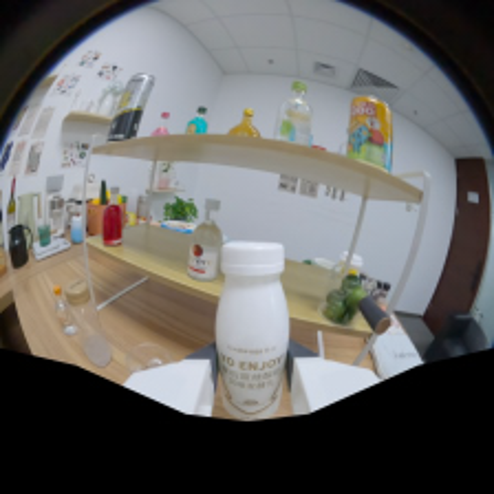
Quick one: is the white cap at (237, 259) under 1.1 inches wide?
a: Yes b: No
a

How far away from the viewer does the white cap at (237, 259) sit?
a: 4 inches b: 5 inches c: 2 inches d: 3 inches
a

